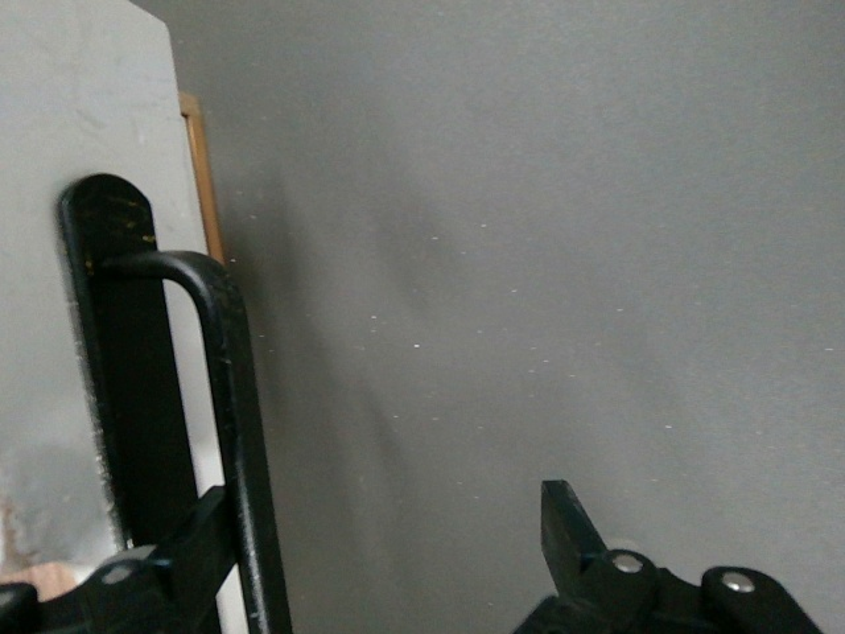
**Question:** At which pixel can you see a black bar handle, and how far away, in centimetres?
**Answer:** 244,423, 13.4 cm

